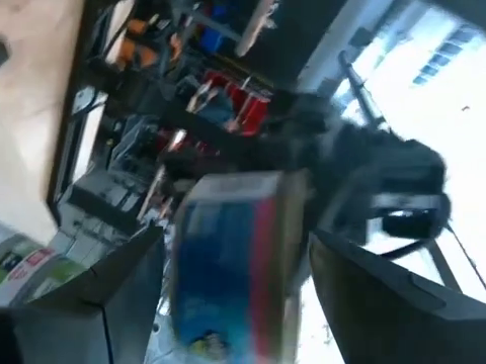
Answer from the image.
[request] Does the hand's line of travel pass the blue-and-red-labelled tin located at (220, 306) at a distance of 10 mm or less? (yes/no)
[reply] no
